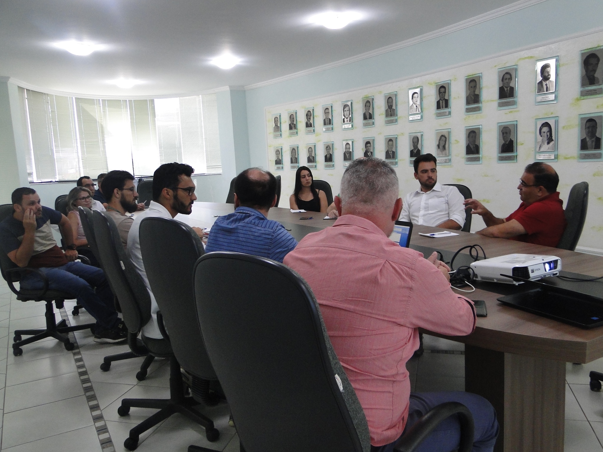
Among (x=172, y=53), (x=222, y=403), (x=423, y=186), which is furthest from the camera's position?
(x=172, y=53)

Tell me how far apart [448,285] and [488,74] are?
4.72 metres

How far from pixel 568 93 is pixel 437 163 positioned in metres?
1.77

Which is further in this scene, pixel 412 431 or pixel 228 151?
pixel 228 151

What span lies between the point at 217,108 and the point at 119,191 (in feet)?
20.7

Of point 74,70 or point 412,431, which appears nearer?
point 412,431

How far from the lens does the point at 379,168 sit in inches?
51.7

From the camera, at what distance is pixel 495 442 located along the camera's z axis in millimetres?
1338

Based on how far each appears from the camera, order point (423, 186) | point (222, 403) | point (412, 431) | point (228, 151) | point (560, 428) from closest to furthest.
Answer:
point (412, 431) → point (560, 428) → point (222, 403) → point (423, 186) → point (228, 151)

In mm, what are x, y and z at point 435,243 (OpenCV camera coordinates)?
(782, 103, 2570)

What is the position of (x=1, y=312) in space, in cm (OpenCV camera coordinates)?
(-297, 85, 434)

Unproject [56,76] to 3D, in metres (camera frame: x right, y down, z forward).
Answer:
(-4.09, -2.50, 7.32)

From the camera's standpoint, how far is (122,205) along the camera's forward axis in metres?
3.44

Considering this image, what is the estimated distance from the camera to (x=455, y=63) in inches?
212

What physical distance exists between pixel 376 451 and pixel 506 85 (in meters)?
4.85

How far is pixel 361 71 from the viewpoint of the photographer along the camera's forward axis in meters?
6.72

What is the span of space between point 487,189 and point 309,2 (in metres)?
2.95

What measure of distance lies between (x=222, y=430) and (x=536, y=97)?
4485 millimetres

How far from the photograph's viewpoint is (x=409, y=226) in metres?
2.17

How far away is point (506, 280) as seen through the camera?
62.6 inches

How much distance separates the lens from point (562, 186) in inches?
178

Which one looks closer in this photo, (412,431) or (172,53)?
(412,431)

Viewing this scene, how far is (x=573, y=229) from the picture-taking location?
2408 mm
